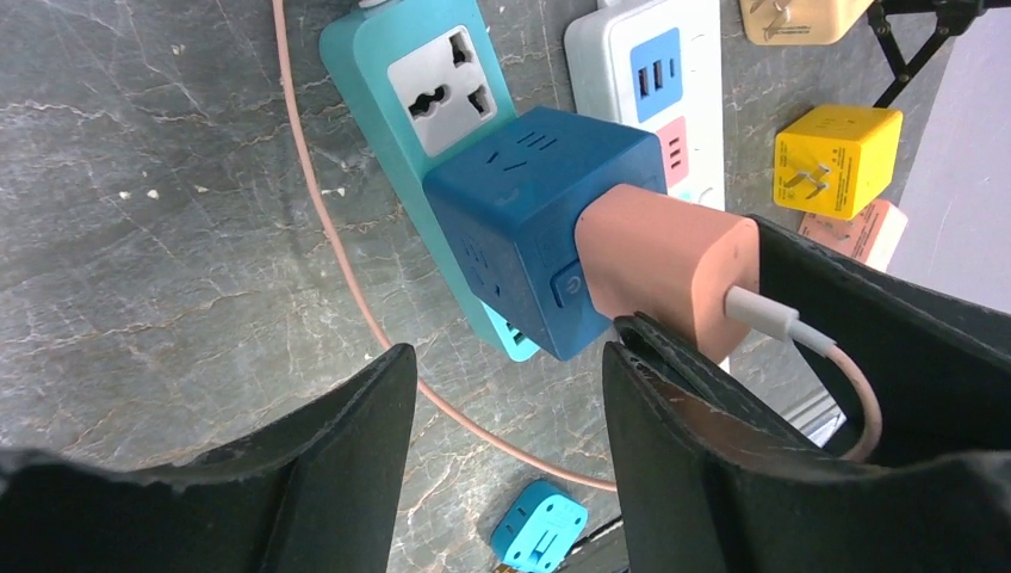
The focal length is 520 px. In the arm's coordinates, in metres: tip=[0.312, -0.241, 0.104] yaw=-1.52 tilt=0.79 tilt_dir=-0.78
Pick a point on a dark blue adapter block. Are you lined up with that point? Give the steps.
Dark blue adapter block: at (510, 191)
Spot straight below the gripper: (376, 267)
Error right in the picture ≈ 0.013 m
Error up in the picture ≈ 0.042 m
Picture right, in the arm's axes = (cos(yaw), sin(yaw)) = (cos(-1.52), sin(-1.52)) = (0.051, -0.999)
Picture up, in the arm's axes = (-sin(yaw), cos(yaw)) = (0.999, 0.051)
Move = error right · picture right + error up · picture up = 0.013 · (0.051, -0.999) + 0.042 · (0.999, 0.051) = (0.043, -0.011) m
Target = tip + move = (0.312, -0.241) + (0.043, -0.011) = (0.355, -0.252) m
Distance to move = √(0.043² + (-0.011)²) = 0.044 m
Lined up (within 0.02 m)? 0.044 ≥ 0.02, so no
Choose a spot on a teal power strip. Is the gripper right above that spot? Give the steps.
Teal power strip: at (405, 50)
Spot straight below the gripper: (376, 267)
Error right in the picture ≈ 0.004 m
Error up in the picture ≈ 0.082 m
Picture right, in the arm's axes = (cos(yaw), sin(yaw)) = (cos(-1.52), sin(-1.52)) = (0.051, -0.999)
Picture up, in the arm's axes = (-sin(yaw), cos(yaw)) = (0.999, 0.051)
Move = error right · picture right + error up · picture up = 0.004 · (0.051, -0.999) + 0.082 · (0.999, 0.051) = (0.082, 0.000) m
Target = tip + move = (0.312, -0.241) + (0.082, 0.000) = (0.394, -0.241) m
Distance to move = √(0.082² + 0.000²) = 0.082 m
Lined up (within 0.02 m)? 0.082 ≥ 0.02, so no
